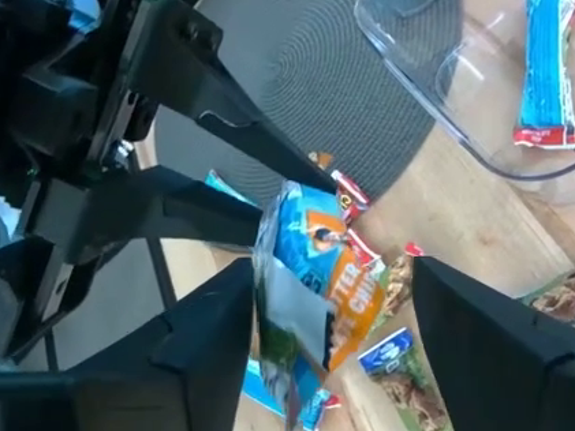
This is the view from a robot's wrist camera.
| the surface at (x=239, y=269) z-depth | 0.10 metres |
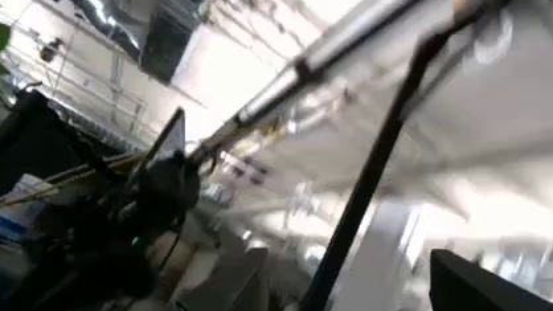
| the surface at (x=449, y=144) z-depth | 2.28 metres |
